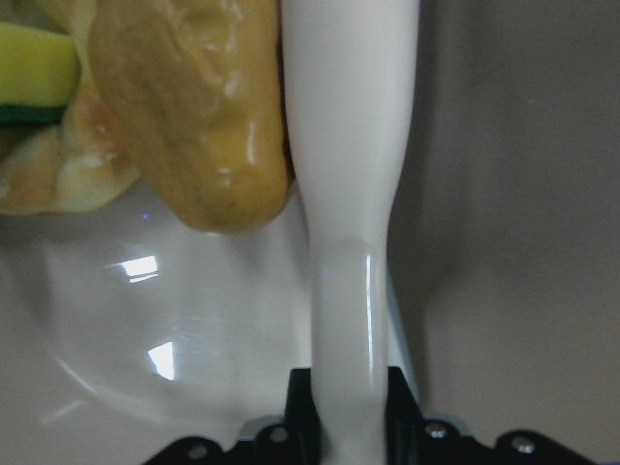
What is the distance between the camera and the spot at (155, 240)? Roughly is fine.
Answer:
Estimated at 20 cm.
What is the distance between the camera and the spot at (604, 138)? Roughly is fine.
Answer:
Estimated at 18 cm.
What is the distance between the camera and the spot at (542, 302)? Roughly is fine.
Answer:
Estimated at 19 cm.
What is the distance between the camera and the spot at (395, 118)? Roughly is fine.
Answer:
Estimated at 12 cm.
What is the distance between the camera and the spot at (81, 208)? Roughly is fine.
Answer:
Estimated at 18 cm.
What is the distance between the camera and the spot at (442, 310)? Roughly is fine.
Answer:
Estimated at 19 cm.
